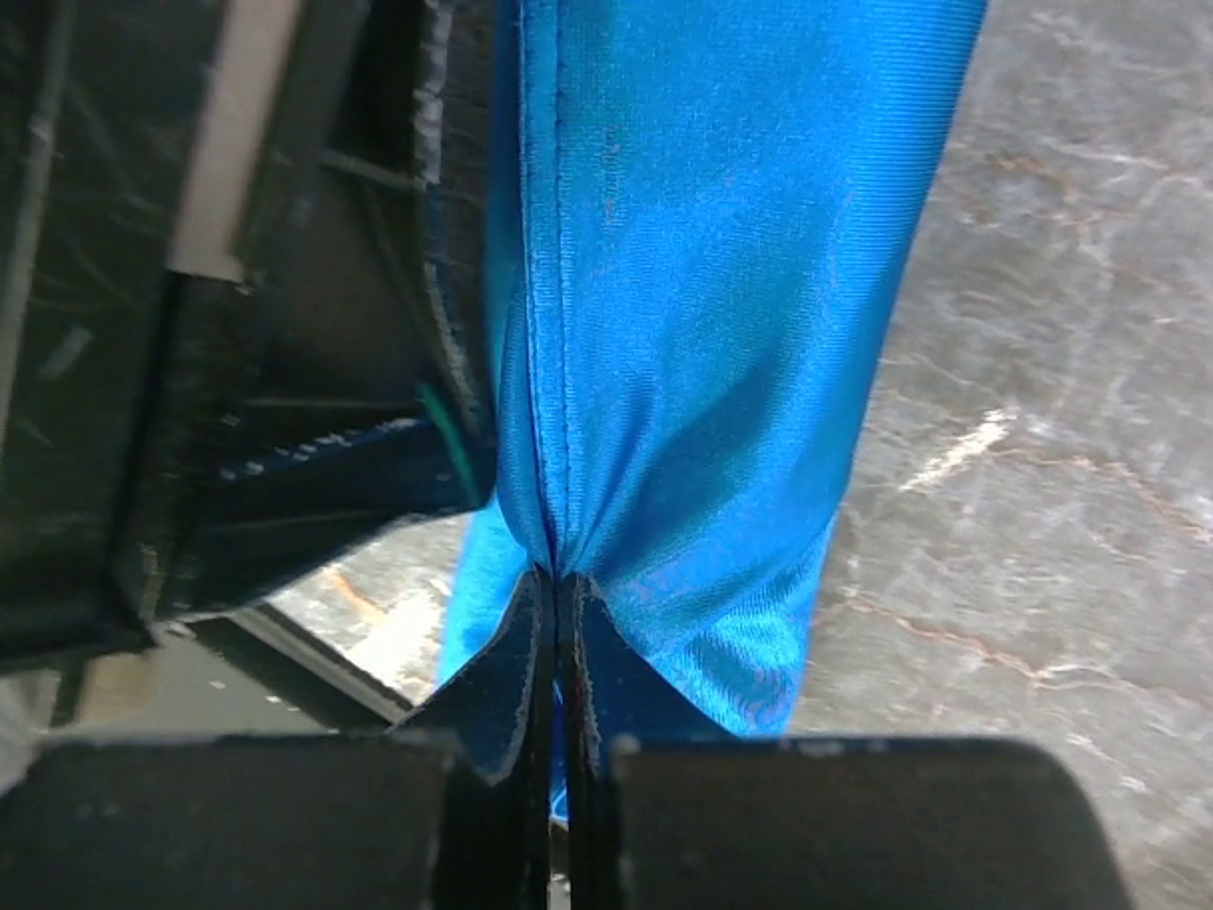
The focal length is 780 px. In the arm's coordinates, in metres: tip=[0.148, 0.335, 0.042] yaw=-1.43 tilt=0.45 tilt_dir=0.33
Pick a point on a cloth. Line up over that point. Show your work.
Cloth: at (715, 164)
Going straight down, the gripper lands at: (574, 518)
Error right in the image ≈ 0.027 m
Error up in the image ≈ 0.074 m
Image right, in the arm's axes = (cos(yaw), sin(yaw)) = (cos(-1.43), sin(-1.43)) = (0.140, -0.990)
Image up, in the arm's axes = (-sin(yaw), cos(yaw)) = (0.990, 0.140)
Move = error right × image right + error up × image up = 0.027 × (0.140, -0.990) + 0.074 × (0.990, 0.140) = (0.077, -0.016) m
Target = tip + move = (0.148, 0.335) + (0.077, -0.016) = (0.225, 0.319) m
Length of the move = √(0.077² + (-0.016)²) = 0.079 m
Already lined up (within 0.02 m)? 0.079 ≥ 0.02, so no
